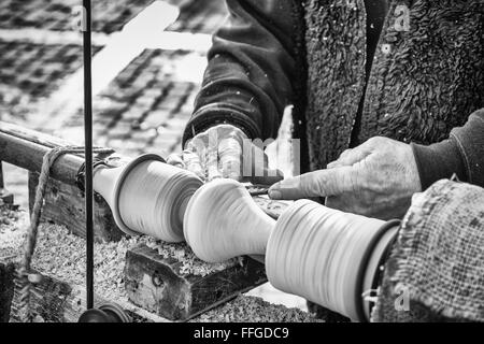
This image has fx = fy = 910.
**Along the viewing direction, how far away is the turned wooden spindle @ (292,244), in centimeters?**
roughly 93.6 cm

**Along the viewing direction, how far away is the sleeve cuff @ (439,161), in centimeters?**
roughly 113.8 cm

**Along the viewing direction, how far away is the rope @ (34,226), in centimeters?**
roughly 112.2 cm

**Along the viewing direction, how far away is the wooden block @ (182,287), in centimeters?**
roughly 103.9 cm

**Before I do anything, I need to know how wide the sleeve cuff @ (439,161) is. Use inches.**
roughly 2.3 in

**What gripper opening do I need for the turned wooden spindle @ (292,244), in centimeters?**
roughly 9.3 cm

